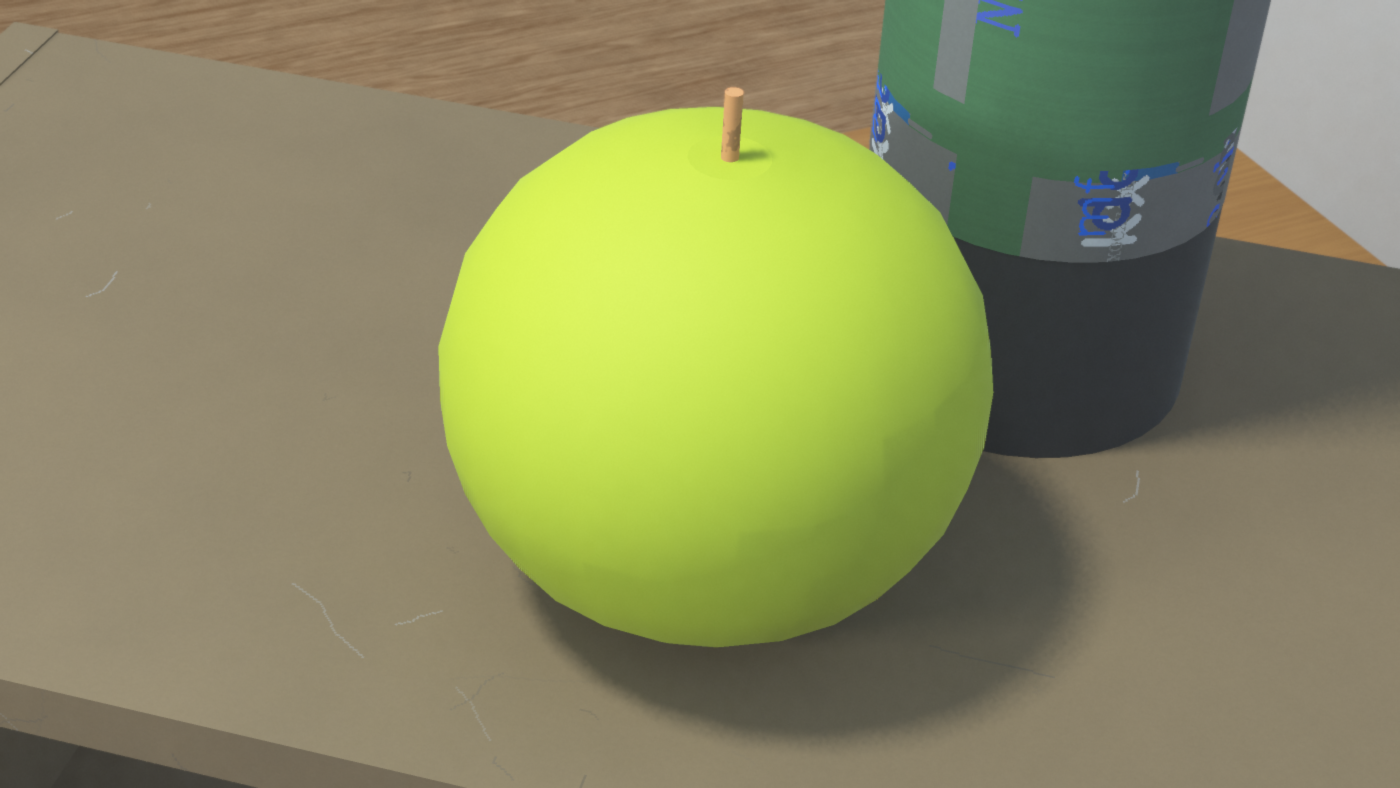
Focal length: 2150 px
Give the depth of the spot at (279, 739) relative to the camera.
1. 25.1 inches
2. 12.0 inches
2. 12.0 inches
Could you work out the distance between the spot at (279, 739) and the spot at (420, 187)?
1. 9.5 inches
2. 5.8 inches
2. 5.8 inches
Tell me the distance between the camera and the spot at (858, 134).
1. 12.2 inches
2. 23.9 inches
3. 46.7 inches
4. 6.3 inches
3. 46.7 inches
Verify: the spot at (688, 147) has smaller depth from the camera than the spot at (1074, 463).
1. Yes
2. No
1. Yes
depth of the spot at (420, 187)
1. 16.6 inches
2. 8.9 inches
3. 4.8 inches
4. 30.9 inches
1. 16.6 inches
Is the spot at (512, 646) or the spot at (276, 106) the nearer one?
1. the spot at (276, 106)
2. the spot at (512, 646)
2. the spot at (512, 646)
